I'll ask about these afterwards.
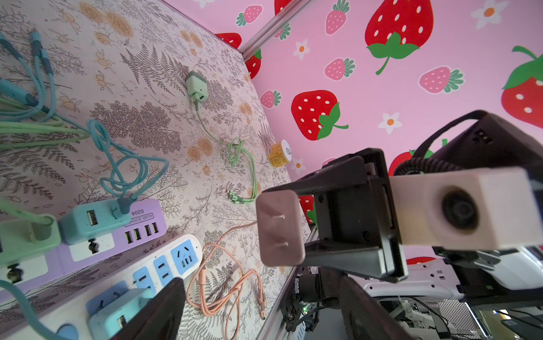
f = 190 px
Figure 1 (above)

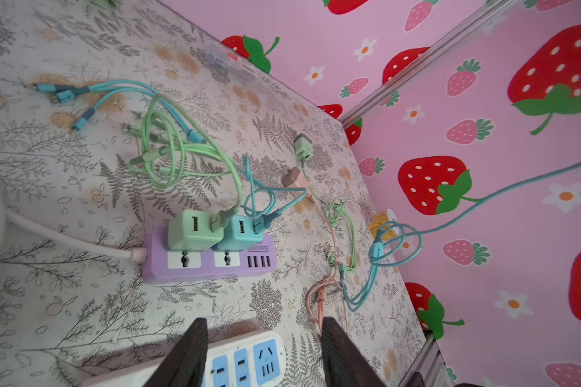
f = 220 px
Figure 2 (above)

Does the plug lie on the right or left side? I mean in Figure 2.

left

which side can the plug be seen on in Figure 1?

left

